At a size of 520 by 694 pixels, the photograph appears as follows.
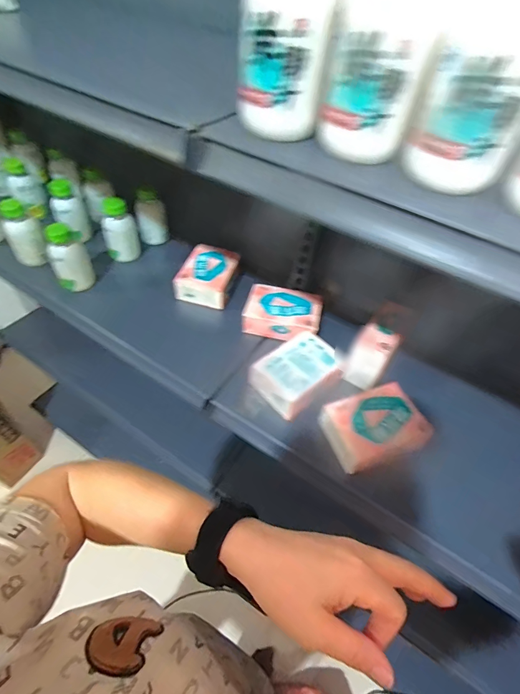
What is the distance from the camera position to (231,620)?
113.0 cm

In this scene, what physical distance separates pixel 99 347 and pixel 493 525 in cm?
128.6

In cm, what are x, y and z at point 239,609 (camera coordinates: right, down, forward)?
(-6.5, 84.4, 114.7)

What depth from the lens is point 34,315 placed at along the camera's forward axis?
1.158 meters

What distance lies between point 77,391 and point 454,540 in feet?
4.302

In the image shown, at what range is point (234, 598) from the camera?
1161mm

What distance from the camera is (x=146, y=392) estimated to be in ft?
4.852

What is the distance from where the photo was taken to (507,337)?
64.7 centimetres

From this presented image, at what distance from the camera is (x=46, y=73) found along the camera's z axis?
1.854 feet

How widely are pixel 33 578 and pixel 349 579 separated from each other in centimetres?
19.9

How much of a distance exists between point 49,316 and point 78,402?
0.380 meters

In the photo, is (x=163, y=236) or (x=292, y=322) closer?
(x=292, y=322)

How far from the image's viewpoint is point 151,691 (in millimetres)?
198

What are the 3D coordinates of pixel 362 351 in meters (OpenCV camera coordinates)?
(0.158, 0.007, 0.551)

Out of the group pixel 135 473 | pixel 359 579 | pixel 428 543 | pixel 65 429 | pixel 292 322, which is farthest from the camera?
pixel 65 429

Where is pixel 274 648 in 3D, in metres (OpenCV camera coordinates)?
(0.047, 0.971, 1.147)

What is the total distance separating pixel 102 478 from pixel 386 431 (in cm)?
37.1

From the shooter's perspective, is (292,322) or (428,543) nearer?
(428,543)

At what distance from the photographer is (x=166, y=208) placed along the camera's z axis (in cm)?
77.2

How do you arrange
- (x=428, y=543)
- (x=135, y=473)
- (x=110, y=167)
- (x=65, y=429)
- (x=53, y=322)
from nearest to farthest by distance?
1. (x=135, y=473)
2. (x=428, y=543)
3. (x=110, y=167)
4. (x=53, y=322)
5. (x=65, y=429)

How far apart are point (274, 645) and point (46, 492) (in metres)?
1.229

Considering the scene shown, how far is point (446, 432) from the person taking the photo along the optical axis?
0.597m
